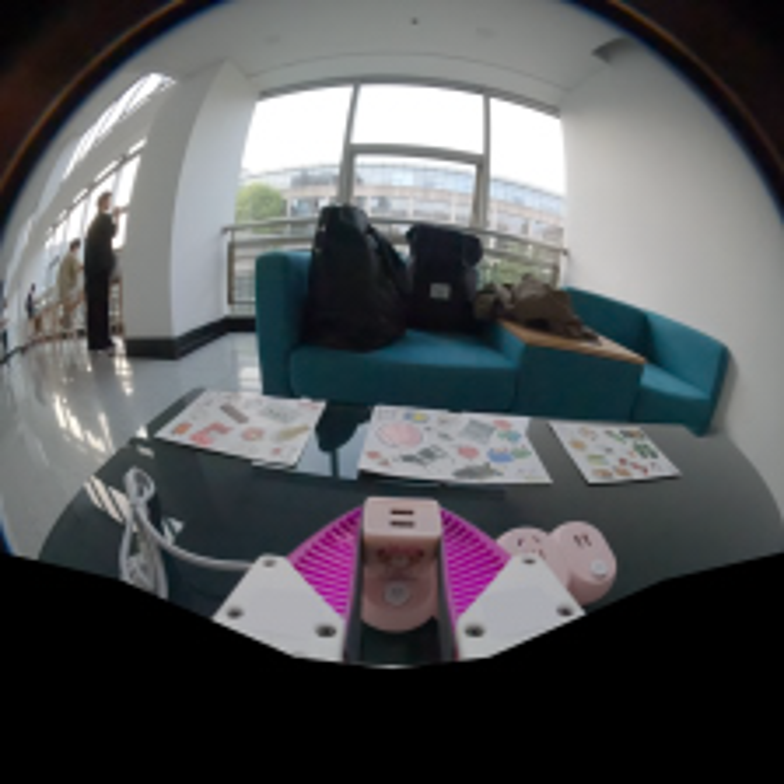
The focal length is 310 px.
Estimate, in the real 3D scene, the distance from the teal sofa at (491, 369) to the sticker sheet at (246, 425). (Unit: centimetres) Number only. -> 58.9
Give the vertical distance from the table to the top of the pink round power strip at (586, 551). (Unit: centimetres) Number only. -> 3.2
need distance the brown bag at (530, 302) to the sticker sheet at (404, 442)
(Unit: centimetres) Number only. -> 65.6
